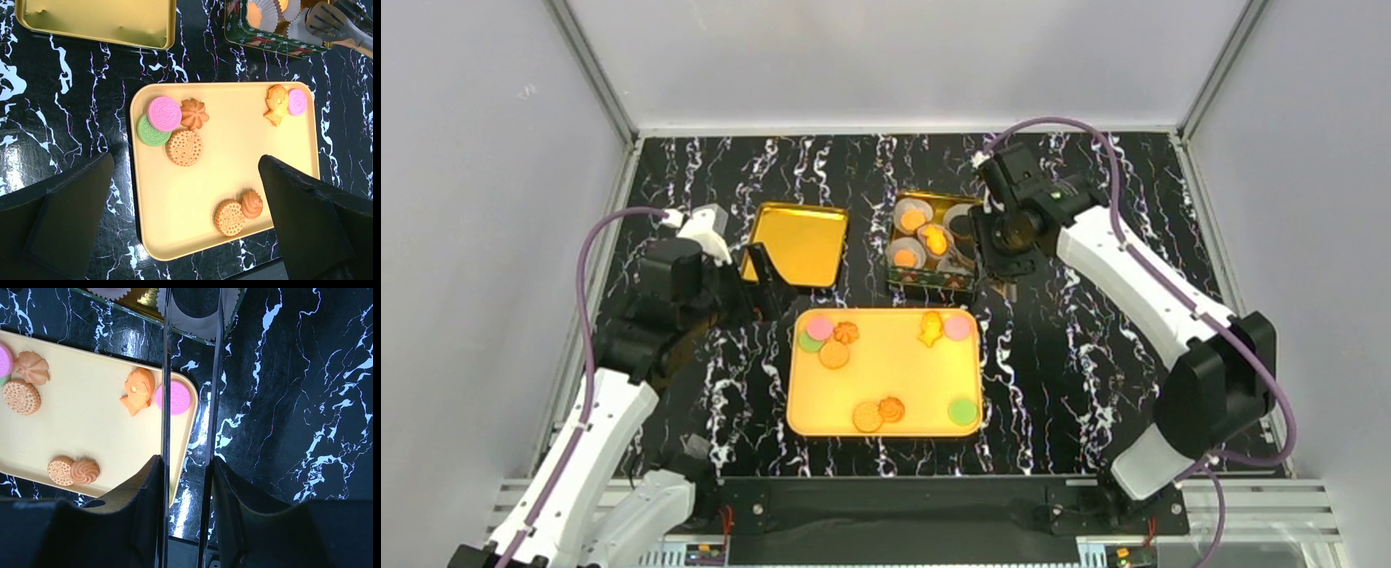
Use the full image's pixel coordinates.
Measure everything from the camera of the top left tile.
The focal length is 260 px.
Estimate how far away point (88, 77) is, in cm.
30.0
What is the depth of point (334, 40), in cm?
34.8
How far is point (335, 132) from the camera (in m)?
0.47
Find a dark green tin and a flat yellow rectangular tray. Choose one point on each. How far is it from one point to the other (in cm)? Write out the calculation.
Dark green tin: pixel (275, 40), depth ≈ 36.6 cm
Flat yellow rectangular tray: pixel (221, 164), depth ≈ 36.9 cm
Gap in the image plane ≈ 19.3 cm
Depth gap = 36.9 − 36.6 = 0.3 cm
Total distance = √(gap in the image plane² + depth gap²) = √(19.3² + 0.3²) = 19.3 cm
